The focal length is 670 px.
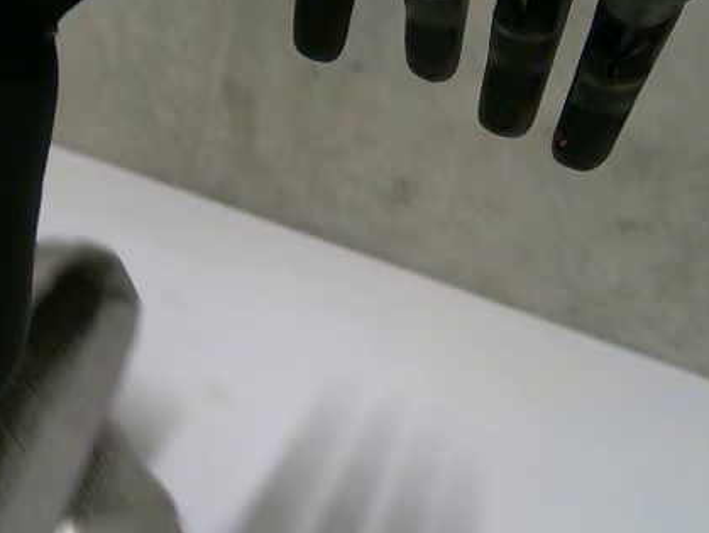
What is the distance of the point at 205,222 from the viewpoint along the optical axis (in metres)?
0.625

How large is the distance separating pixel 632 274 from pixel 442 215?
0.584 feet

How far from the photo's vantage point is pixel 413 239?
2.167 ft

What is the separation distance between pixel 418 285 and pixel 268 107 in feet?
0.747

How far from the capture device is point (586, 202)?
2.019ft

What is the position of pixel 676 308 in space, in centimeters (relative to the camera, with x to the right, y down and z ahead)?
(28.9, 3.9, 62.0)

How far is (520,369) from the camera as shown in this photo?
1.710 ft

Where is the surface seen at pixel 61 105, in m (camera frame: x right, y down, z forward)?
(-0.318, -0.175, 0.712)

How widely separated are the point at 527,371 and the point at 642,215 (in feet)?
0.631

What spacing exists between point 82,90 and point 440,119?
38.0cm

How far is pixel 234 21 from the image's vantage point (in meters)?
0.648

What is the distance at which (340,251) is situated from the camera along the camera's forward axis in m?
0.664

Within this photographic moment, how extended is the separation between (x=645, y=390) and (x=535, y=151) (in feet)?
0.738

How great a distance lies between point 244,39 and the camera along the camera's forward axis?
651 mm

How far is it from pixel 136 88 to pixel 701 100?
525 millimetres

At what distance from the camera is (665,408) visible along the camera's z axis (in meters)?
0.533

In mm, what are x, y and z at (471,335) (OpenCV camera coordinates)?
(95, 58, 554)

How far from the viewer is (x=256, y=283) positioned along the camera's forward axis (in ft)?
1.713
